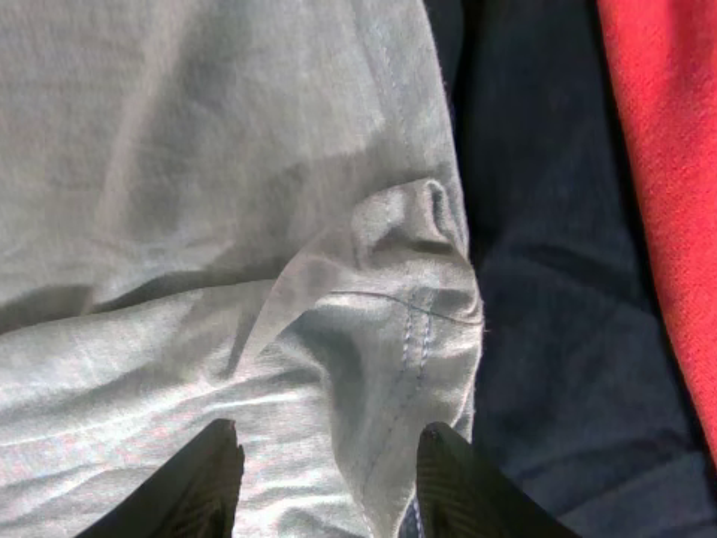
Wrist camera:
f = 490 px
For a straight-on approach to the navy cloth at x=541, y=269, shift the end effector 5 cm right and 2 cm up.
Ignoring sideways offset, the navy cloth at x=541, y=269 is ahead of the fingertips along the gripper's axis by 4 cm.
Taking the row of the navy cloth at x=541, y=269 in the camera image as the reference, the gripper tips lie below it.
